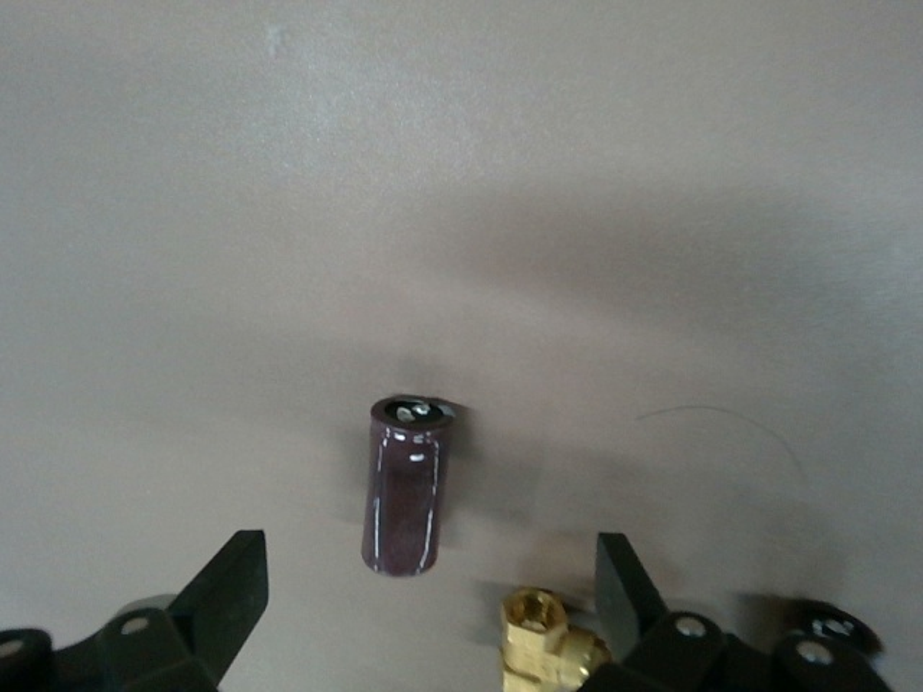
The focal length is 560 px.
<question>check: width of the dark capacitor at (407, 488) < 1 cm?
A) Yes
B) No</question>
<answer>B</answer>
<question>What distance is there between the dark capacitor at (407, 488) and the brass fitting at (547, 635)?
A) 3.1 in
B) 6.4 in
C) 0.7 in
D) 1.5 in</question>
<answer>A</answer>
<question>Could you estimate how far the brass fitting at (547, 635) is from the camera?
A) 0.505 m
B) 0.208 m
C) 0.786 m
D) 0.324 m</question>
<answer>B</answer>
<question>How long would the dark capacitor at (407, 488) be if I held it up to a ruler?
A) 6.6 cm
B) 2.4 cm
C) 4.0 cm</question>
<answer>A</answer>
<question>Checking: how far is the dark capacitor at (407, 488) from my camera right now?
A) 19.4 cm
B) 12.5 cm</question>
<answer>A</answer>
